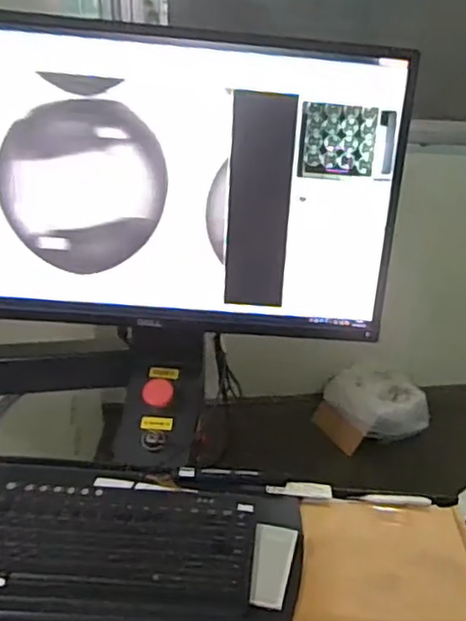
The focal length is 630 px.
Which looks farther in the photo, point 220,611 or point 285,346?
point 285,346

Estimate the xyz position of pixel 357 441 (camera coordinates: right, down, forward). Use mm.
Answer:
(448, 467, 2203)

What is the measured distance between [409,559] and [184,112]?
1.776ft

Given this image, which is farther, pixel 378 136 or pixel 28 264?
pixel 28 264

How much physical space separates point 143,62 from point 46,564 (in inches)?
20.35

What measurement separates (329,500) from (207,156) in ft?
1.40

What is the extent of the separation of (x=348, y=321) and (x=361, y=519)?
0.24 m

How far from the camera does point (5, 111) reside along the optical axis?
27.19 inches

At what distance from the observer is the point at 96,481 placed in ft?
2.47

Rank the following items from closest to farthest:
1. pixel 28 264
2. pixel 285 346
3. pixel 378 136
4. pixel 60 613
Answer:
pixel 60 613 → pixel 378 136 → pixel 28 264 → pixel 285 346

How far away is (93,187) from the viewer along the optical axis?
2.343 ft

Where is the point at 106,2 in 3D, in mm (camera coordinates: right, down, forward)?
(-348, -863, 1863)

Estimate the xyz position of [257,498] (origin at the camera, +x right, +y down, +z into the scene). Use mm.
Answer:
(30, 223, 738)

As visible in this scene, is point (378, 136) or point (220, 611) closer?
point (220, 611)

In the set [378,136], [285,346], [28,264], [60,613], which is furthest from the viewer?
[285,346]

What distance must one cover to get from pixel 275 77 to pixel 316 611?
54.7 cm

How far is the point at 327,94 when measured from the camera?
669mm

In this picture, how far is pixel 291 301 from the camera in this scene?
2.433ft

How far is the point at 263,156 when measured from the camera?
0.69 meters

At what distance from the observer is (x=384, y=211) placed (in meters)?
0.71

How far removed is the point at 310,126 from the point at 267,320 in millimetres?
235

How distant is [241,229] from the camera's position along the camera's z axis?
28.37 inches

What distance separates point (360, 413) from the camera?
7.319 feet
